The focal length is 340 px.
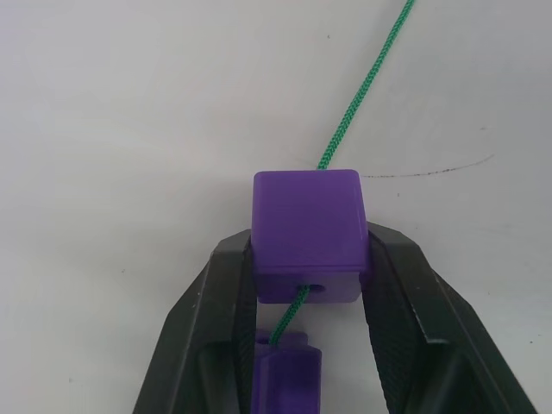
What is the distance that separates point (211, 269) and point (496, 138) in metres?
0.100

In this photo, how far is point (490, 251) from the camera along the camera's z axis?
0.342 ft

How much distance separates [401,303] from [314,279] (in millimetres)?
23

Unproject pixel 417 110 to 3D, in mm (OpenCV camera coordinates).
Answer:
(48, -32, 114)

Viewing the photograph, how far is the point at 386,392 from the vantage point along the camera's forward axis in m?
0.073

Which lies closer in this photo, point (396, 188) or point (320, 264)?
point (320, 264)

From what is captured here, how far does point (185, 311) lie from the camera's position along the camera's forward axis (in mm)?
66

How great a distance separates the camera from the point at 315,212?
85mm

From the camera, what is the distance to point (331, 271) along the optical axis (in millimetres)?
79

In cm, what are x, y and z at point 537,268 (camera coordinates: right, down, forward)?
(7.9, 1.9, 10.1)

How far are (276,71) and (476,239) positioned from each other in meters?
0.088

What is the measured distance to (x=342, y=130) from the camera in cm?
11.6

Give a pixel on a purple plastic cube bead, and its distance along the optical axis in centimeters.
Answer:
(308, 243), 8.1 centimeters

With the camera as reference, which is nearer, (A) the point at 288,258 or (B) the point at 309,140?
(A) the point at 288,258

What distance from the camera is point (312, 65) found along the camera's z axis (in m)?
0.122

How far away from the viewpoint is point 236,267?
0.071 metres

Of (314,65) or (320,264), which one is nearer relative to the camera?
(320,264)

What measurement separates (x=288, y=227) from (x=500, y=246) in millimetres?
70
